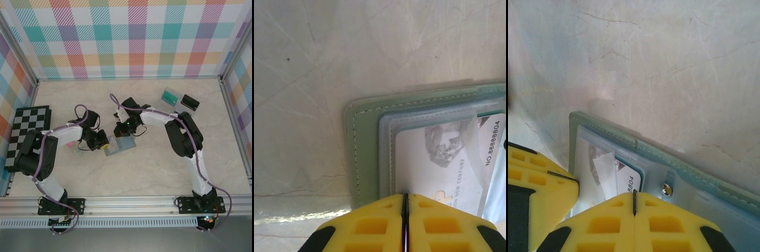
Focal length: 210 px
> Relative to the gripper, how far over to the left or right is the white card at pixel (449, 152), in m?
Right by 0.020m
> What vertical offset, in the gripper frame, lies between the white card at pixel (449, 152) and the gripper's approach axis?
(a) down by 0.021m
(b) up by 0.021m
(b)
